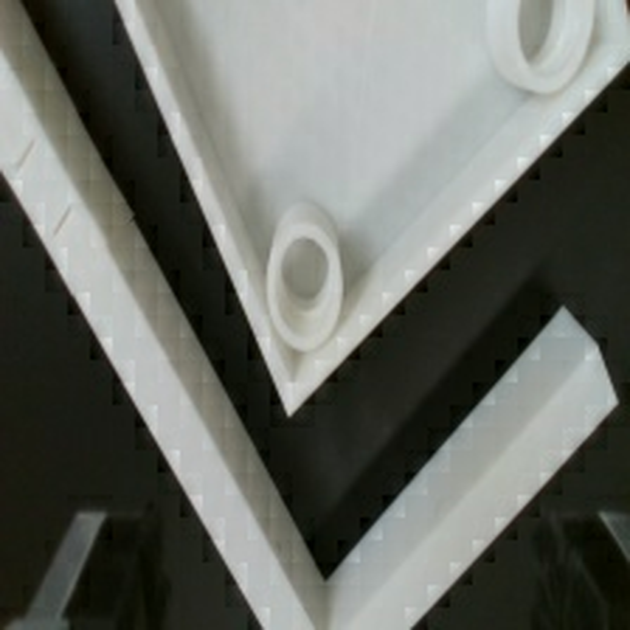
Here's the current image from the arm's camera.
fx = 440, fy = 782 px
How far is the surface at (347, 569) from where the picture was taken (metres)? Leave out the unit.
0.243
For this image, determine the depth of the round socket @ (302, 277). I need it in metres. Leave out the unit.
0.217
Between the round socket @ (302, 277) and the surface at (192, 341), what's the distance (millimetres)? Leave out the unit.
57
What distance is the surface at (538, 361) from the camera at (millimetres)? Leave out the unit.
216
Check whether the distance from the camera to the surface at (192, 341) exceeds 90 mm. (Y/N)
Y
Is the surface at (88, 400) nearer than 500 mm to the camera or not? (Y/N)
Y
